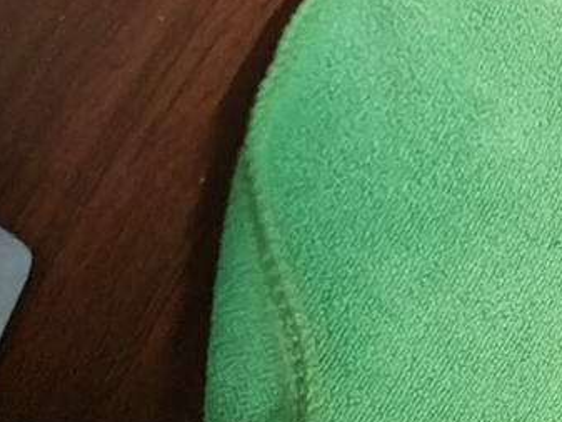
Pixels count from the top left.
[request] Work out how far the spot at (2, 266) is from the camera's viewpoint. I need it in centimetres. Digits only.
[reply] 11.5
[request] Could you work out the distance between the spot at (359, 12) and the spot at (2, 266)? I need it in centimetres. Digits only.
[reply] 10.4
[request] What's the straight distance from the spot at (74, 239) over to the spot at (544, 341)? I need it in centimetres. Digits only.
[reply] 11.8
